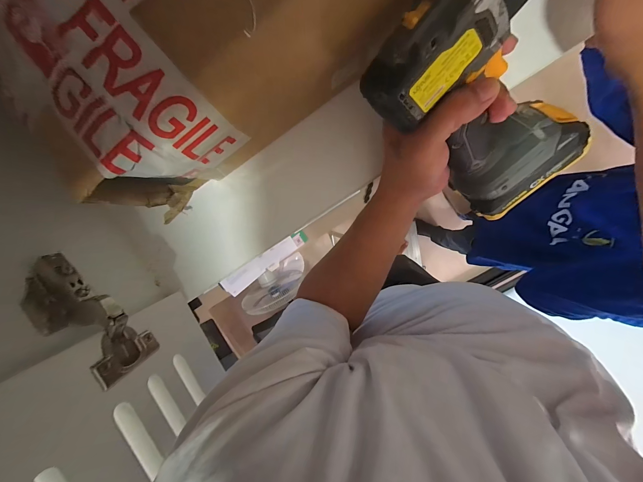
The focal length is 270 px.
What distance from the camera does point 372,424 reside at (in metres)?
0.185

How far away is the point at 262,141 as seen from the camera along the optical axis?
0.265 metres

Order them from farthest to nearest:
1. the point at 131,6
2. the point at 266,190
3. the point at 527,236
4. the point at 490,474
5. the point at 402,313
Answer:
the point at 527,236 > the point at 402,313 > the point at 266,190 > the point at 490,474 > the point at 131,6

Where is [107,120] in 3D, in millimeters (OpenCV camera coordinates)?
(-131, -73, 165)

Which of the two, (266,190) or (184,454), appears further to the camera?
(266,190)

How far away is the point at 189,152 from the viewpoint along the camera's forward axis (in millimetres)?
204

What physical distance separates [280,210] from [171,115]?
150mm

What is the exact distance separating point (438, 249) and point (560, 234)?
1304mm

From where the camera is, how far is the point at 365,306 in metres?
0.388

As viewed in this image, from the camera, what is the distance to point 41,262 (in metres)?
0.219

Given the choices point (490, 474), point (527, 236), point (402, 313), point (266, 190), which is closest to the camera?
point (490, 474)

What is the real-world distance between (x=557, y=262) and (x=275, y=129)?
905mm

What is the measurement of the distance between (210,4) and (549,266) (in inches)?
39.58

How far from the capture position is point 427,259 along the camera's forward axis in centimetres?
203.7

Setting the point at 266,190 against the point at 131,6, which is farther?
the point at 266,190

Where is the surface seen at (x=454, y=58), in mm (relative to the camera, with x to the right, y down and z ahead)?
(82, -111, 166)

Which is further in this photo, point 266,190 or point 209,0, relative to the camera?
point 266,190

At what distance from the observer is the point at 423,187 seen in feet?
0.805

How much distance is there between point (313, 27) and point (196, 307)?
1.394 metres

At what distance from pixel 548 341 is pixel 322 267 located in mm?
275

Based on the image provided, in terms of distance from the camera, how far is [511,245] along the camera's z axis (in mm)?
920

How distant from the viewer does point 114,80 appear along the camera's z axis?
6.36 inches

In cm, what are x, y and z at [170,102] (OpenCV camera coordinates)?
(-9.8, -8.9, 17.5)
